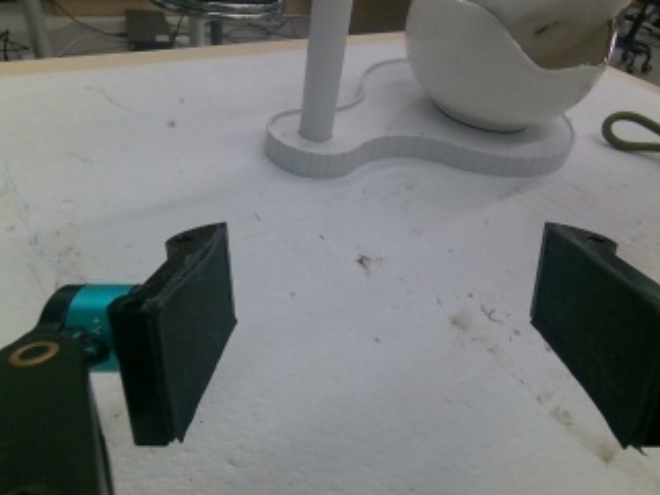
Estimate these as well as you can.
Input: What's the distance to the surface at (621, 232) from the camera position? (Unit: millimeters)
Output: ~266 mm.
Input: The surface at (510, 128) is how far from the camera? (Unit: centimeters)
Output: ~30.8 cm.
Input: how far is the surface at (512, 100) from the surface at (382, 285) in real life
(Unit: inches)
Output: ~6.3 in.
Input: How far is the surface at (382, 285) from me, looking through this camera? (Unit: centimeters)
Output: ~20.1 cm.
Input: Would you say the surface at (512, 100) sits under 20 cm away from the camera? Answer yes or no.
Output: No.
